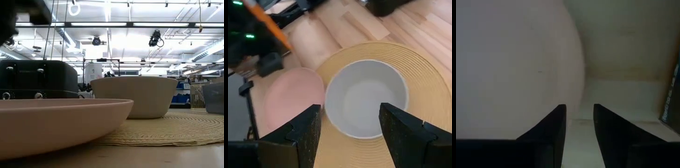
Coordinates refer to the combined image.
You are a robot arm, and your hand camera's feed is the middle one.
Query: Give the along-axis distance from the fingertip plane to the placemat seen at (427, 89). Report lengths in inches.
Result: 9.0in
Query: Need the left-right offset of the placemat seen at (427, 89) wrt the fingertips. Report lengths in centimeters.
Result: 19.0cm right
